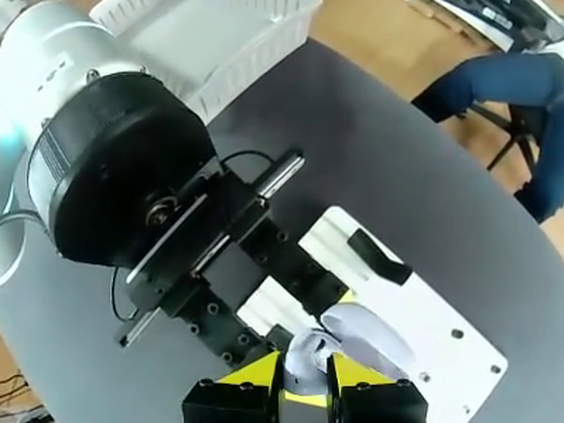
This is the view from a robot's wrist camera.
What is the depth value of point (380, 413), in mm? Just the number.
64
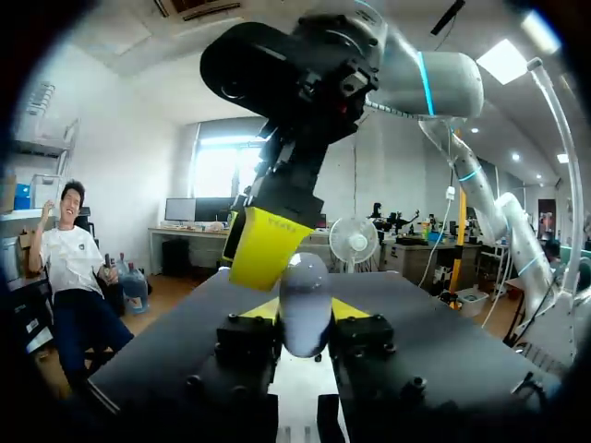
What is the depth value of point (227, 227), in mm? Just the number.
2309
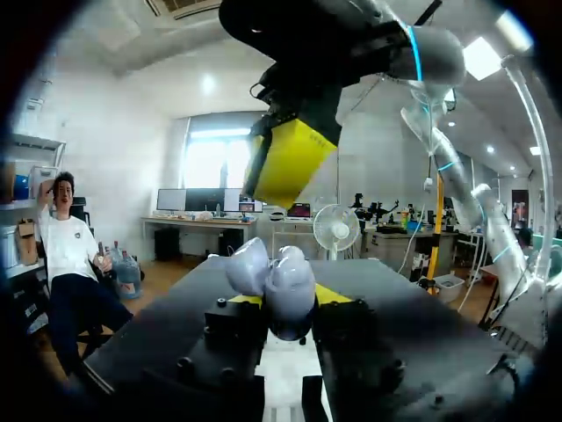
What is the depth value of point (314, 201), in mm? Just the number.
2861
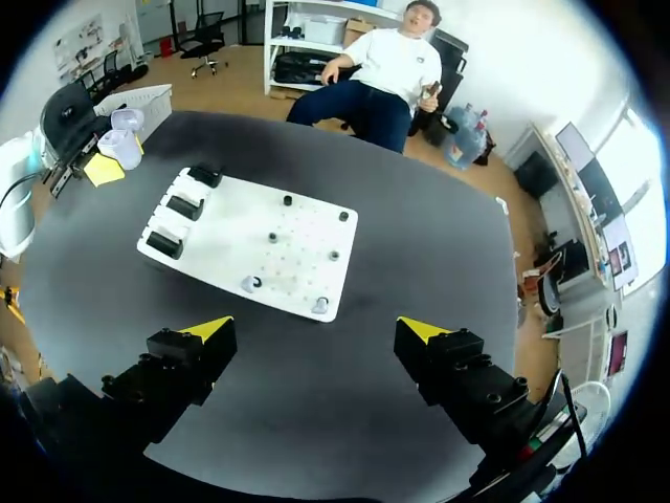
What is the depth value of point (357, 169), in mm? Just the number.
362
